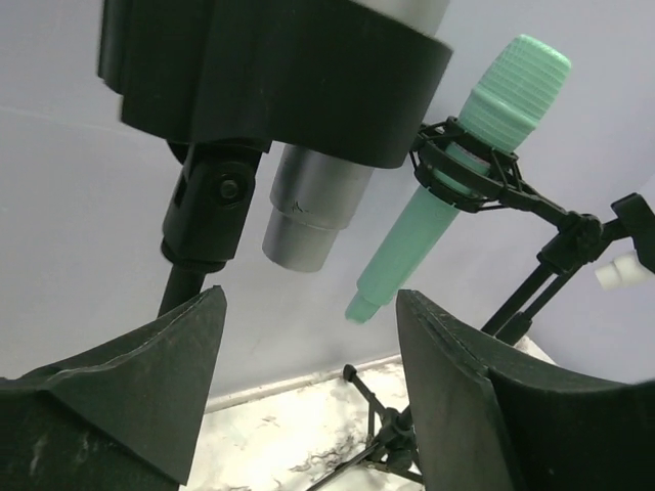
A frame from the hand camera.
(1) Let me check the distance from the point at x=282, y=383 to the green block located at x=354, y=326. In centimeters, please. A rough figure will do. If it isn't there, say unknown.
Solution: unknown
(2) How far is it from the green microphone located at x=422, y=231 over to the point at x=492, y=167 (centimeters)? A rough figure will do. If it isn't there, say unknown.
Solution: It comes to 6 centimeters.
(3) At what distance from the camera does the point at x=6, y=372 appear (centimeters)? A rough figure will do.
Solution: Maybe 23 centimeters.
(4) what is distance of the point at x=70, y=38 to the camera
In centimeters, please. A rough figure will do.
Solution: 15 centimeters or so.
